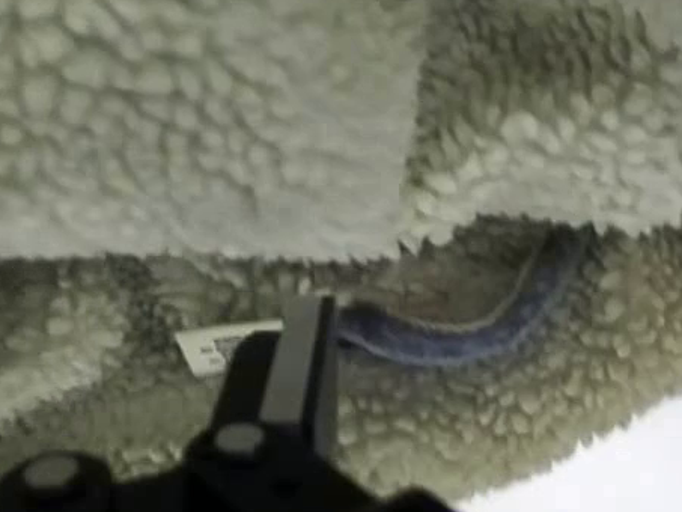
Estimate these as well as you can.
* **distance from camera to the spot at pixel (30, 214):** 13.2 centimetres.
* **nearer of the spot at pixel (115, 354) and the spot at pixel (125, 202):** The spot at pixel (125, 202).
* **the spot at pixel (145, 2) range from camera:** 12.2 centimetres.
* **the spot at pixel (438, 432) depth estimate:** 24.0 centimetres.
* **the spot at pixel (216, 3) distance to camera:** 12.8 centimetres.
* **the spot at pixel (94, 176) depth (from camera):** 13.3 centimetres.
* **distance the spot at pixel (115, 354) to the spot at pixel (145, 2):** 14.4 centimetres.
